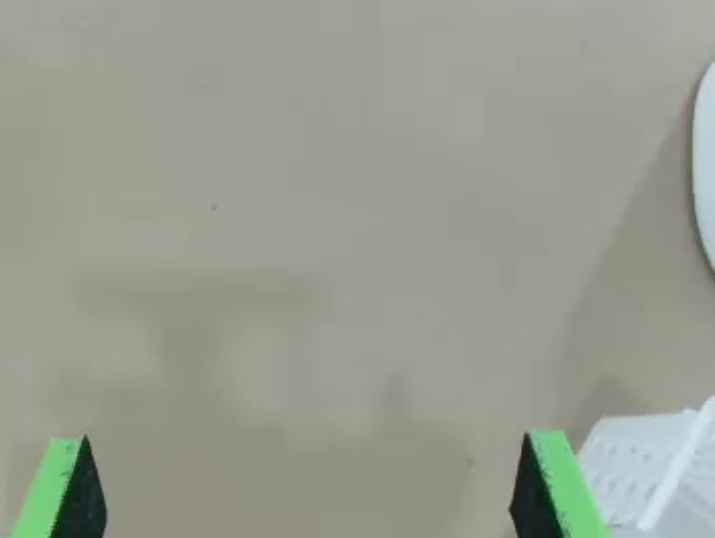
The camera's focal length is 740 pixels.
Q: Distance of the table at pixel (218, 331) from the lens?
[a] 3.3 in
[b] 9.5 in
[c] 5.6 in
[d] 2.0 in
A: b
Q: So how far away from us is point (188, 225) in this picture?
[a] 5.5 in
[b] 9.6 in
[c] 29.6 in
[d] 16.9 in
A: b
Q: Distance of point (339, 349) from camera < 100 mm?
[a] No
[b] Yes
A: a
